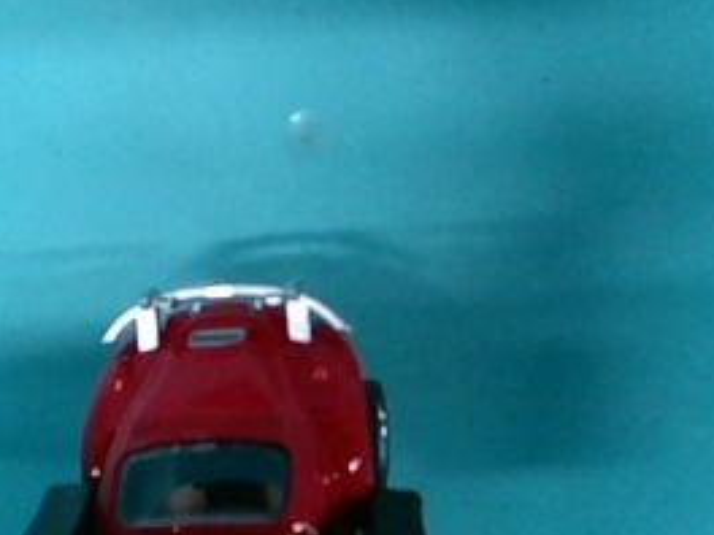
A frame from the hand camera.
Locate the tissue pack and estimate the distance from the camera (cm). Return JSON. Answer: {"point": null, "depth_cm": null}
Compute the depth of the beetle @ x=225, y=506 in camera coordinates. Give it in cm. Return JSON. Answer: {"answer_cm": 14.8}
